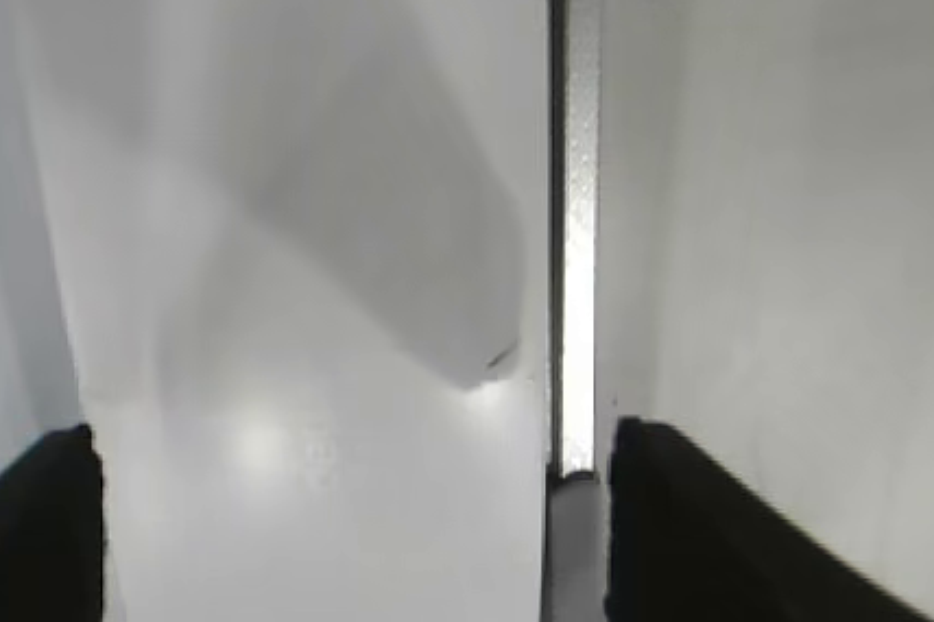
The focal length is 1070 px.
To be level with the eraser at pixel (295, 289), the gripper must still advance 2.2cm.
